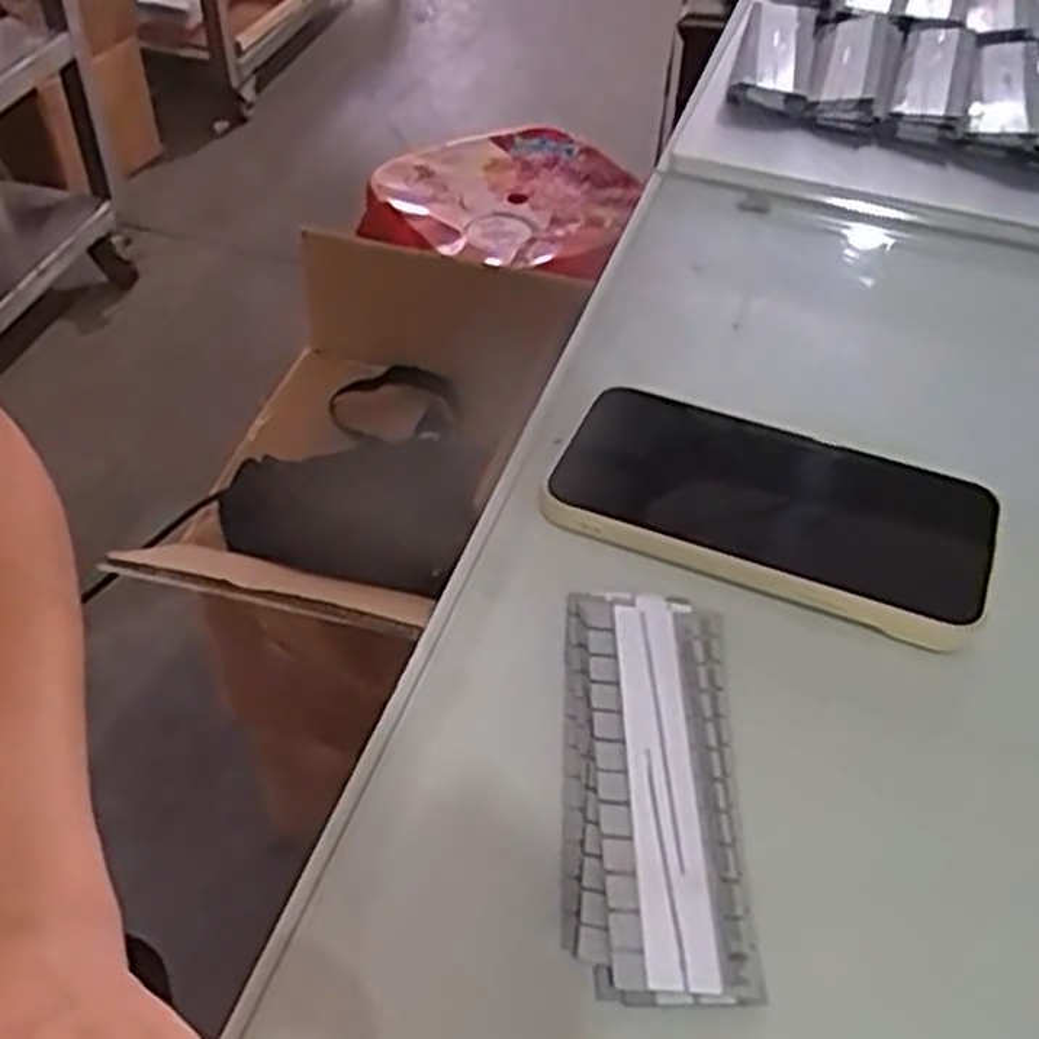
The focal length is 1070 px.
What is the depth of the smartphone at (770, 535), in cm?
39.6
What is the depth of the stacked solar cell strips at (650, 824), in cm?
32.2
